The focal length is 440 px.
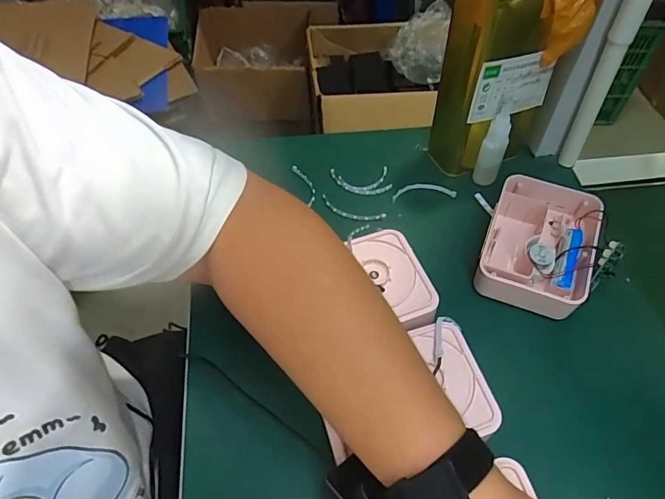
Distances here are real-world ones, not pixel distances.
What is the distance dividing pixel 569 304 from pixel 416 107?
94.5cm

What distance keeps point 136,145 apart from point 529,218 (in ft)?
1.17

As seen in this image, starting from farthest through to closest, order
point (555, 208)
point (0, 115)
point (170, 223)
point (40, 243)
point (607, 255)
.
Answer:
1. point (555, 208)
2. point (607, 255)
3. point (170, 223)
4. point (40, 243)
5. point (0, 115)

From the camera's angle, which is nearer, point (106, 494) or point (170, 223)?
point (170, 223)

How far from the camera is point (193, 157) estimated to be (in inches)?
12.22

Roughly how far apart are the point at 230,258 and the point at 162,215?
0.171ft

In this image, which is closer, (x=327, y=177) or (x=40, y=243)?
(x=40, y=243)

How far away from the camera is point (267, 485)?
323 millimetres

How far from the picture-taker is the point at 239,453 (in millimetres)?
339

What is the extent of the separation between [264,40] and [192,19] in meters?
0.28

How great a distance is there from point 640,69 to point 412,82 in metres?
0.88

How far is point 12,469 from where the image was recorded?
0.964 feet

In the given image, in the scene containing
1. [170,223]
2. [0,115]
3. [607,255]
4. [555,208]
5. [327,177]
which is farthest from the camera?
[327,177]

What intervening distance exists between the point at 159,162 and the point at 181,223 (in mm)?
38

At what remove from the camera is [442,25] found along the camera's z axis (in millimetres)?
1490

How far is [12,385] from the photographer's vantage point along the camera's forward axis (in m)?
0.28

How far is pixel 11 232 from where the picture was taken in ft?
0.84

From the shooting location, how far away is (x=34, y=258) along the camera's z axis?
0.28m

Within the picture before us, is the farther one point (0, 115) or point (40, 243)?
point (40, 243)

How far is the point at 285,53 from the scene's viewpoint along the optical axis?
1720mm

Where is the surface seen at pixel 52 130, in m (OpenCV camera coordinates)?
(-0.144, -0.060, 0.257)

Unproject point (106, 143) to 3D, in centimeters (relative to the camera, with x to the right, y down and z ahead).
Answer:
(-12.5, -5.8, 27.4)

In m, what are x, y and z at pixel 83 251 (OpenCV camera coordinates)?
(-0.143, 0.003, 0.280)
